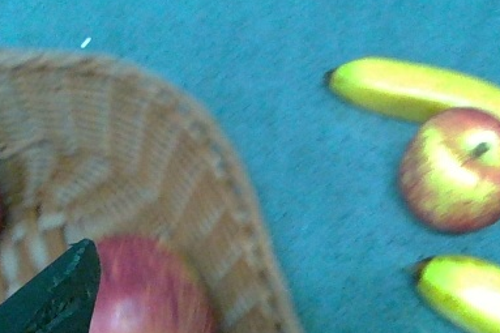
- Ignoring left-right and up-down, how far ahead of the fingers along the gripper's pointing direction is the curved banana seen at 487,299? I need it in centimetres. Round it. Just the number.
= 11
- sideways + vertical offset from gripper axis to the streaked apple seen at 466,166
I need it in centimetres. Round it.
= 10 right, 8 down
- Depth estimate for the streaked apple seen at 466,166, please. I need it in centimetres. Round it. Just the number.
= 28
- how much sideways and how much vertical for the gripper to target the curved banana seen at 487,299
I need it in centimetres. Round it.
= 11 right, 13 down
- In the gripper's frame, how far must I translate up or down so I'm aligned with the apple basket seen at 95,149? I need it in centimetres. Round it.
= 10 down
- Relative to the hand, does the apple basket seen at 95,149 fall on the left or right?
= left
